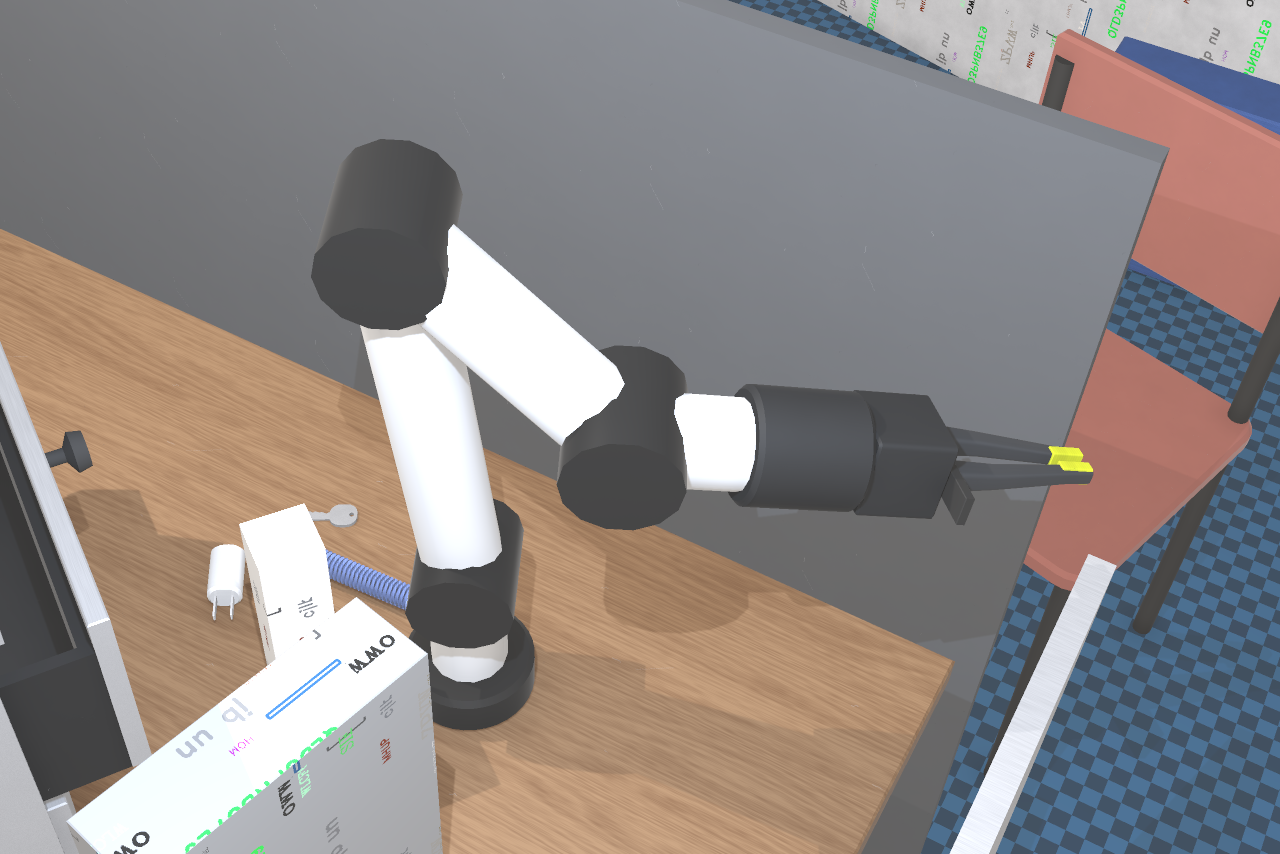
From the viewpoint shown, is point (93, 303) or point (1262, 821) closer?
point (93, 303)

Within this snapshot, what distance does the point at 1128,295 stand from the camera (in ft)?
9.772

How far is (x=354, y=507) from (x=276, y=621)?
259 millimetres

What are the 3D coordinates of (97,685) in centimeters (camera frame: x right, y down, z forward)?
(-30.0, 14.3, 88.1)

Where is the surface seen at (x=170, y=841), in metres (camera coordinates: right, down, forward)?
(-0.229, 0.202, 0.777)

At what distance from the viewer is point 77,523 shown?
4.153 feet

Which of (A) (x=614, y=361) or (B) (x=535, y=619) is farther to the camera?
(B) (x=535, y=619)

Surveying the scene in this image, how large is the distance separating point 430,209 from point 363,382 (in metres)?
0.773

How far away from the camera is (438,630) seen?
3.528ft

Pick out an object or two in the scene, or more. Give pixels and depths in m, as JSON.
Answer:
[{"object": "charger", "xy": [226, 577], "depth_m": 1.205}]

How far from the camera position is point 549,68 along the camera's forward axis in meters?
1.222

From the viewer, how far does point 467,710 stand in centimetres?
112.8

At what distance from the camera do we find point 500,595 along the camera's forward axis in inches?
41.31

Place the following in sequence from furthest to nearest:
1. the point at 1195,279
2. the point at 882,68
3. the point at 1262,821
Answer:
the point at 1262,821, the point at 1195,279, the point at 882,68

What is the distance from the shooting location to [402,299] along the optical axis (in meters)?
0.863

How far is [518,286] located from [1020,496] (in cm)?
54.2

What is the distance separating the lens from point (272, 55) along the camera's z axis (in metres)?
1.369

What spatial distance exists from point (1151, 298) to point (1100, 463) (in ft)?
3.456
